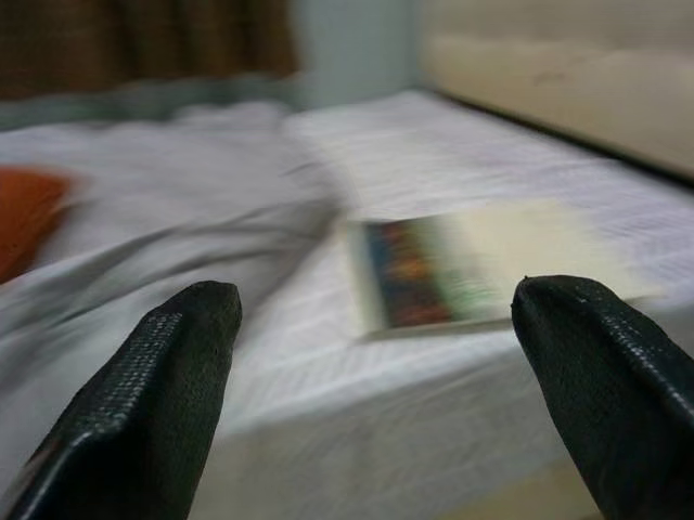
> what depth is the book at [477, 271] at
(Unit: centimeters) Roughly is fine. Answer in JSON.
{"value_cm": 47}
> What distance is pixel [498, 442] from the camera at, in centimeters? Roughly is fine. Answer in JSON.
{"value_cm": 45}
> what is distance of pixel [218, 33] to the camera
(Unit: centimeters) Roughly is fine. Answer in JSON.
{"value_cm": 96}
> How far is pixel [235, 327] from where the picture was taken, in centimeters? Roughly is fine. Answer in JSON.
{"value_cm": 10}
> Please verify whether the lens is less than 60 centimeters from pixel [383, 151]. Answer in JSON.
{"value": false}
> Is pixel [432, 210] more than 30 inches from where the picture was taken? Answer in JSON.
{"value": false}
